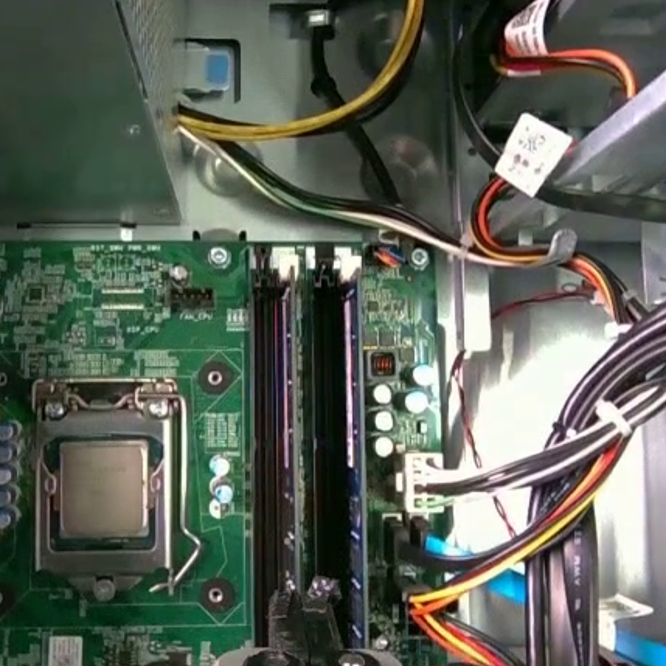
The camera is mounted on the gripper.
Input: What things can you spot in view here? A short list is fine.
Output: Circuit board, processor, memory modules, cables, connectors, capacitors, metal case, gripper
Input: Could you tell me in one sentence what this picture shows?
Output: It shows the inside of an open desktop computer from above, with a green circuit board, an exposed processor, memory modules and bundles of colored cables, and a dark gripper reaching in at the bottom edge.
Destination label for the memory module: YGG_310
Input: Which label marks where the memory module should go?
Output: YGG_310
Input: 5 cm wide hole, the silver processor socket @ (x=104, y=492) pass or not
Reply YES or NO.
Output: YES
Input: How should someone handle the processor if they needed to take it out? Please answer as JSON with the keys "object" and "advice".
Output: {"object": "processor", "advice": ["Make sure the power is off and ground yourself first", "Release the metal lever and open the retaining frame", "Lift the chip straight up by its edges", "Avoid touching the contacts underneath or in the socket"]}
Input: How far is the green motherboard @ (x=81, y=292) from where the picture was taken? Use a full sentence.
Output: The picture puts the green motherboard @ (x=81, y=292) at a depth of 21.9 cm.
